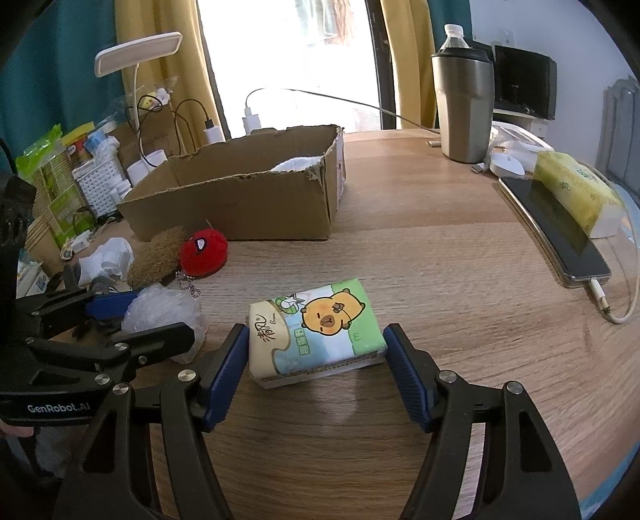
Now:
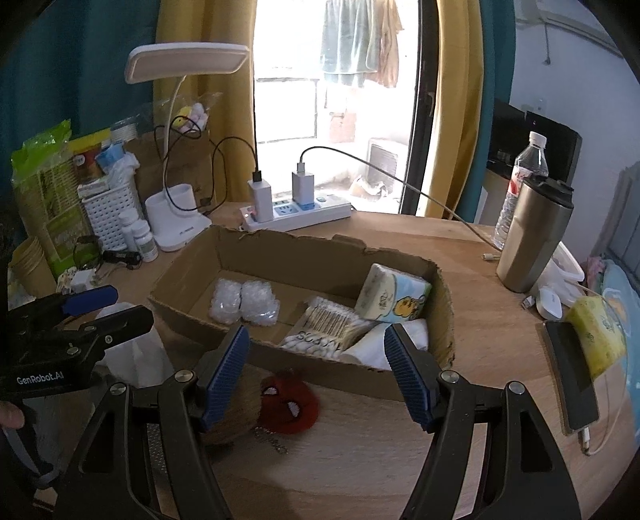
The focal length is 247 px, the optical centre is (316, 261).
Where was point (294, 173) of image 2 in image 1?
[243, 117]
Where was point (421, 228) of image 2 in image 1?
[366, 136]
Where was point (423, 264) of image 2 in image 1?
[326, 128]
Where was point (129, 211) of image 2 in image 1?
[114, 179]
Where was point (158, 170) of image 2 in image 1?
[136, 145]
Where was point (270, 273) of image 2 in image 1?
hidden
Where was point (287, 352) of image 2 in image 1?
[190, 188]
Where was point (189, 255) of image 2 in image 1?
[152, 179]
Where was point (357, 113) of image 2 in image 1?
[328, 77]
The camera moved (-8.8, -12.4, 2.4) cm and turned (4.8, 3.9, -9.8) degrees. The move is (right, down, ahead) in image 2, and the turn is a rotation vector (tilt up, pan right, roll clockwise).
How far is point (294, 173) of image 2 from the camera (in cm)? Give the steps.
Same point in image 1: (243, 117)
Lens distortion: too large to triangulate
Depth ≈ 40.1 cm
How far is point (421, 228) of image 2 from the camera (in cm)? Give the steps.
Same point in image 1: (366, 136)
Lens distortion: too large to triangulate
Depth ≈ 41.3 cm
